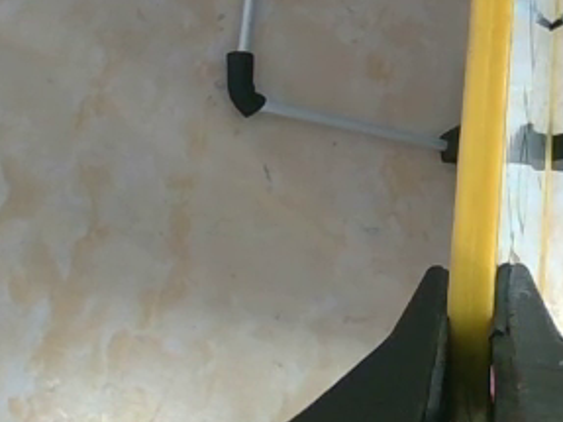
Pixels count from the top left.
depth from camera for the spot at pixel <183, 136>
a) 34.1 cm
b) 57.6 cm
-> a) 34.1 cm
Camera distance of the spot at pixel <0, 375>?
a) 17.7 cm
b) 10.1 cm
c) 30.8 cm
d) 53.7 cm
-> c) 30.8 cm
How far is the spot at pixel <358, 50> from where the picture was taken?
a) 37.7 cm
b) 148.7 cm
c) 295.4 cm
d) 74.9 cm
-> a) 37.7 cm
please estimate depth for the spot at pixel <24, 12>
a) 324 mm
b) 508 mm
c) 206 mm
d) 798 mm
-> a) 324 mm
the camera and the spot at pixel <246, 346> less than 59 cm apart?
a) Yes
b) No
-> a) Yes
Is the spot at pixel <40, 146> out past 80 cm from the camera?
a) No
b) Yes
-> a) No
